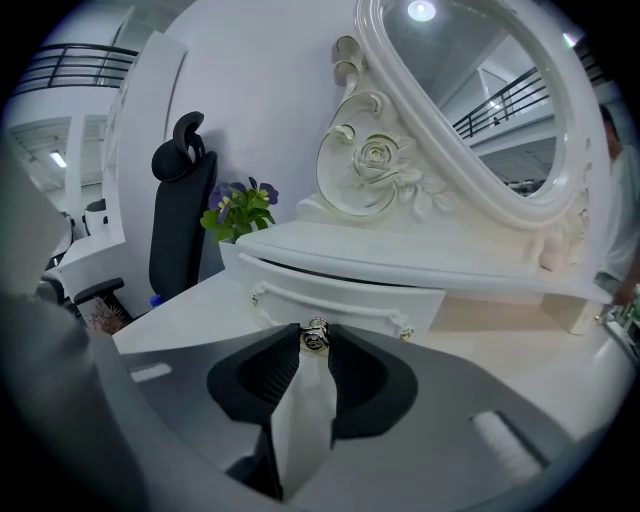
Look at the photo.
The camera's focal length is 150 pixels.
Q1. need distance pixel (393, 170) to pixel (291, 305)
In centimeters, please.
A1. Around 19cm, point to point.

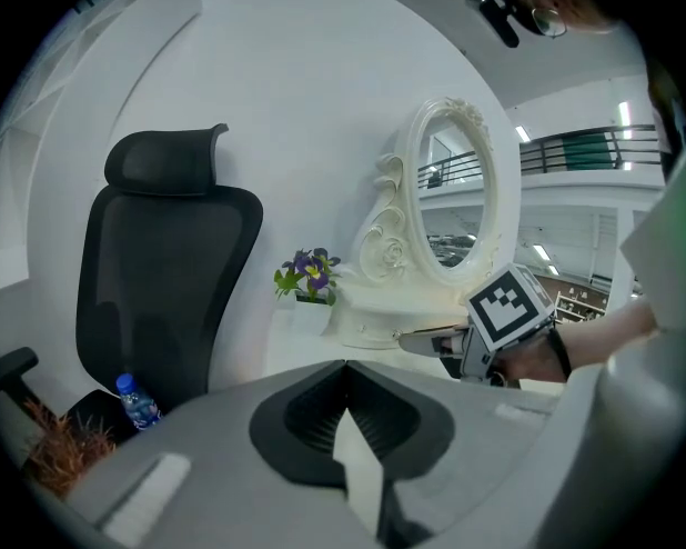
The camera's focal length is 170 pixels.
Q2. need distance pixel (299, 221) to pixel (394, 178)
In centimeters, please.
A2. Around 25cm, point to point.

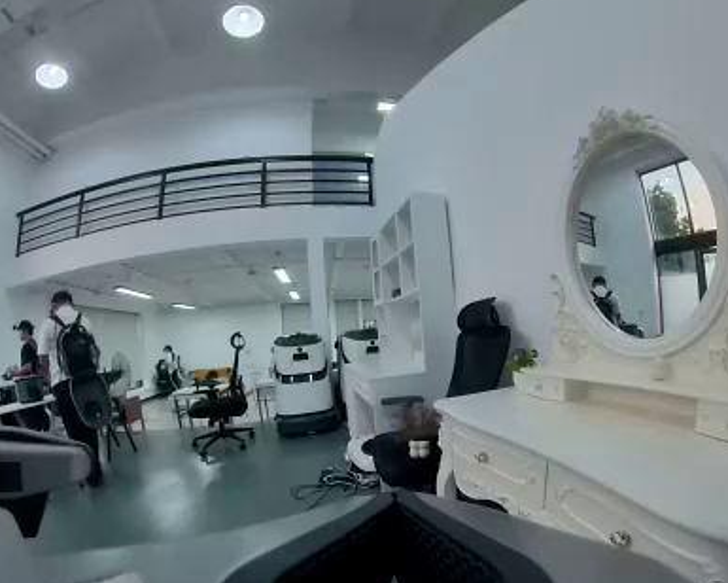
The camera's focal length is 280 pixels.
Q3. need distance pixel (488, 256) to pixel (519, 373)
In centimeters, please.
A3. Around 69cm, point to point.

